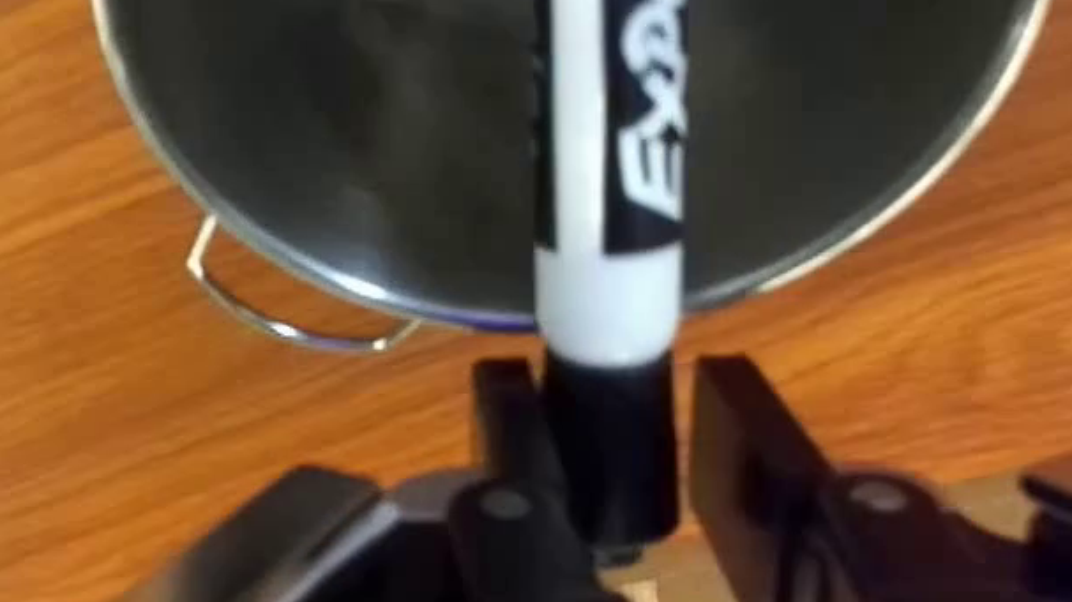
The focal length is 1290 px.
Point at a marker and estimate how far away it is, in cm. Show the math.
Location: (615, 83)
Opposite edges: (540, 112), (686, 110)
Size in pixels = √((686 - 540)² + (112 - 110)²) = 146 px
True size ≈ 1.5 cm
Depth = focal length · true size / size in pixels = 1290 · 1.5 / 146 = 13.3 cm
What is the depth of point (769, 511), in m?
0.14
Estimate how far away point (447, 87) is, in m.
0.18
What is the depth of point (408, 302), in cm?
16.1
